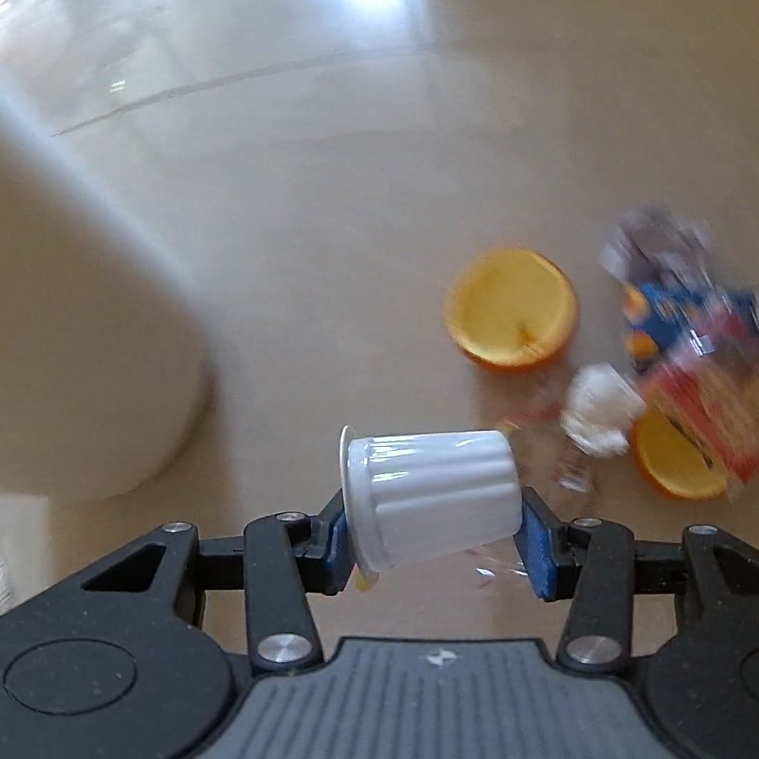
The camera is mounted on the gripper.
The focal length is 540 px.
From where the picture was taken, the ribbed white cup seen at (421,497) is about 0.12 metres away.
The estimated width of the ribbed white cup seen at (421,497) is 0.04 metres.
